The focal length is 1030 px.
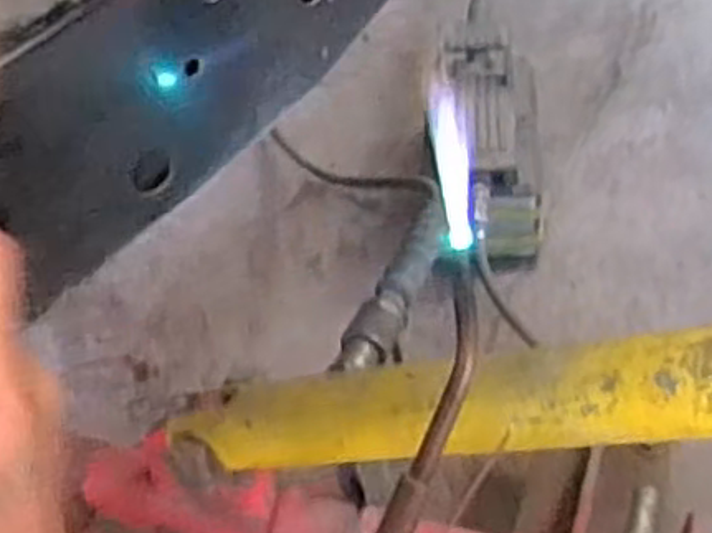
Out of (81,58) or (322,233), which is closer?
(81,58)

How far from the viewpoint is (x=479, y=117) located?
1.13m

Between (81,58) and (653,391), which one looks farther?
(653,391)

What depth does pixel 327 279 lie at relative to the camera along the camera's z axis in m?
1.17

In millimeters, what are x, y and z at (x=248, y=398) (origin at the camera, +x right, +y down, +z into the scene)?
(-68, 83, 669)

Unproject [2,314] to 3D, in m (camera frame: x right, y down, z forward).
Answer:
(-0.091, 0.012, 0.275)

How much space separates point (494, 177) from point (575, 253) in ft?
0.53

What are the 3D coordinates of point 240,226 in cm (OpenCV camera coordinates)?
(-14.1, -5.0, 127.4)

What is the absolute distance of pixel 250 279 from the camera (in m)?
1.21

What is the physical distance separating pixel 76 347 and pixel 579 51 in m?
0.79

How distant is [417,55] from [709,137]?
1.326ft

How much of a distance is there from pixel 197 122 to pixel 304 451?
0.888ft

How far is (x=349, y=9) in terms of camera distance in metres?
0.47

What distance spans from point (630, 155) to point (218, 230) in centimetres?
52.4

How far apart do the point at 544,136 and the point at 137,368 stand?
1.875 ft

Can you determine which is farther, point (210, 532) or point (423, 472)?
point (210, 532)

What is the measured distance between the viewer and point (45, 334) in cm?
116.3

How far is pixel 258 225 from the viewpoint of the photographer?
127.1 cm

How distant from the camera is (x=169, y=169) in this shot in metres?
0.42

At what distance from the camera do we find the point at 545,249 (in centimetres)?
118.3

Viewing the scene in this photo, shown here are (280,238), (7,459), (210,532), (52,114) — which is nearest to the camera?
(7,459)

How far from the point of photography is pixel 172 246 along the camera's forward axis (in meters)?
1.27

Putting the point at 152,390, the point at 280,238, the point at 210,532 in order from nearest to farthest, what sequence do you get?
1. the point at 210,532
2. the point at 152,390
3. the point at 280,238
